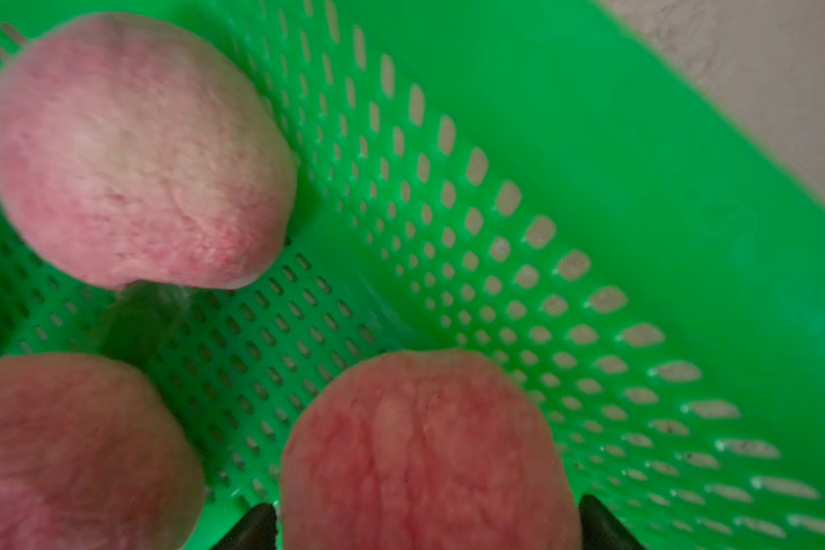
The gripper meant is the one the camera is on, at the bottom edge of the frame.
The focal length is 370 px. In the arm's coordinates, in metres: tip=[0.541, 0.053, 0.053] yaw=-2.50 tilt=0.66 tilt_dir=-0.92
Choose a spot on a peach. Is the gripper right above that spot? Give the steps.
Peach: pixel (428, 481)
Spot straight below the gripper: (420, 524)
Gap right in the image ≈ 0.001 m
Gap up in the image ≈ 0.015 m
Image right, in the arm's axes = (cos(yaw), sin(yaw)) = (cos(-2.50), sin(-2.50)) = (-0.801, -0.598)
Image up, in the arm's axes = (-sin(yaw), cos(yaw)) = (0.598, -0.801)
Move = gap right · image right + gap up · image up = 0.001 · (-0.801, -0.598) + 0.015 · (0.598, -0.801) = (0.008, -0.013) m
Goal = tip + move = (0.541, 0.053) + (0.008, -0.013) = (0.549, 0.040) m
Length of the move = √(0.008² + (-0.013)²) = 0.015 m
Lined up (within 0.02 m)? 0.015 < 0.02, so yes
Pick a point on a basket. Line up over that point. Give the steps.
Basket: pixel (691, 212)
Spot straight below the gripper: (420, 524)
Gap right in the image ≈ 0.034 m
Gap up in the image ≈ 0.052 m
Image right, in the arm's axes = (cos(yaw), sin(yaw)) = (cos(-2.50), sin(-2.50)) = (-0.801, -0.598)
Image up, in the arm's axes = (-sin(yaw), cos(yaw)) = (0.598, -0.801)
Move = gap right · image right + gap up · image up = 0.034 · (-0.801, -0.598) + 0.052 · (0.598, -0.801) = (0.004, -0.062) m
Goal = tip + move = (0.541, 0.053) + (0.004, -0.062) = (0.545, -0.009) m
Length of the move = √(0.004² + (-0.062)²) = 0.062 m
Lined up before the move (within 0.02 m)? 0.062 ≥ 0.02, so no
